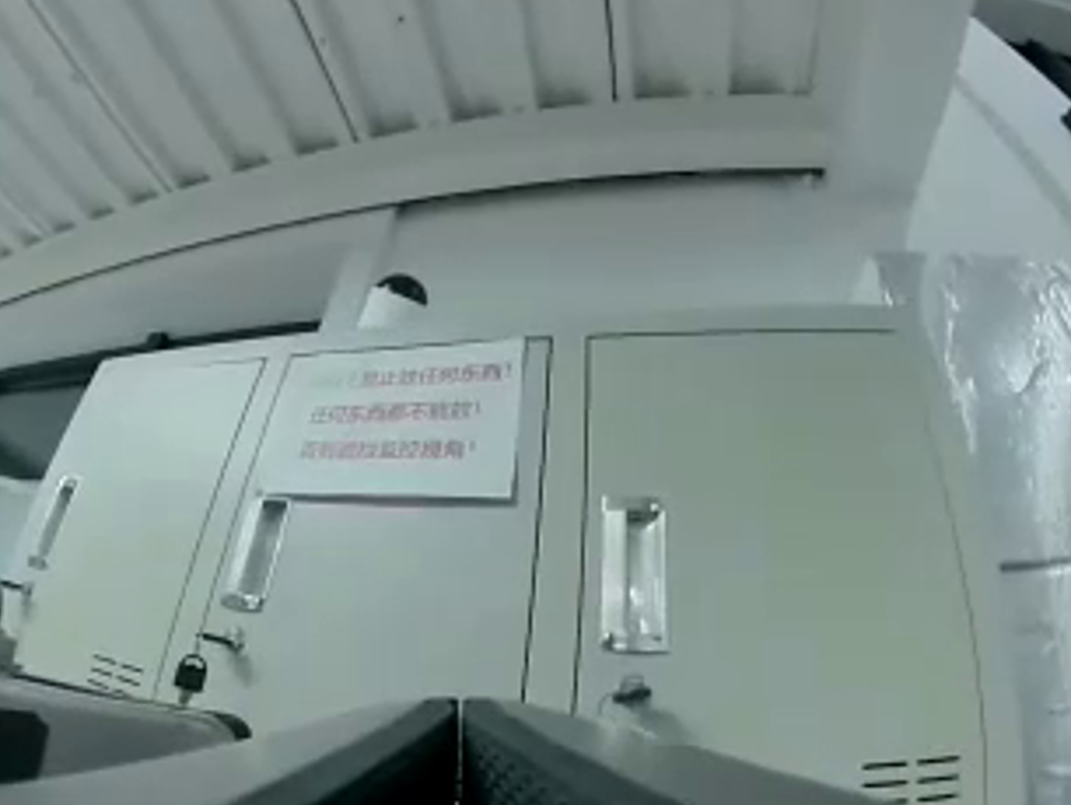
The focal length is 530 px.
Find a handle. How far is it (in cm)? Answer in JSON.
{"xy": [635, 575], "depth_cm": 33.2}
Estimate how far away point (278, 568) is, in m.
0.399
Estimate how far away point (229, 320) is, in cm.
168.5
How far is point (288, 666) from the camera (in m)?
0.358
